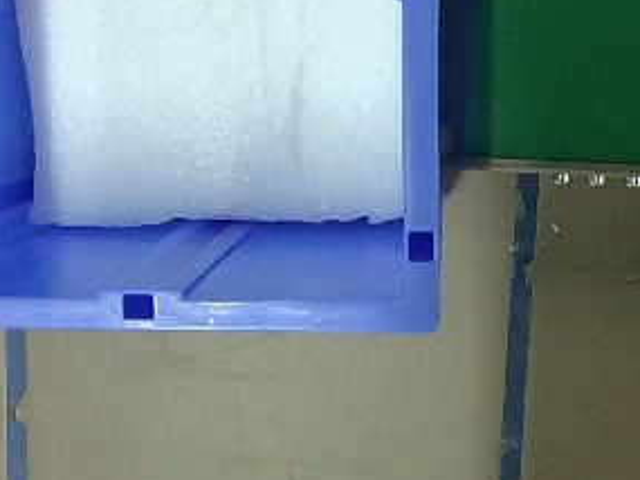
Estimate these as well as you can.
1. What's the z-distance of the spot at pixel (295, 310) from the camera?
35.0 centimeters.
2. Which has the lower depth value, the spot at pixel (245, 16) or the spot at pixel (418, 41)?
The spot at pixel (418, 41).
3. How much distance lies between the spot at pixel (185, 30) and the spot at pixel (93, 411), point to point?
19.3 centimeters.
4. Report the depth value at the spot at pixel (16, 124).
46.4 centimeters.
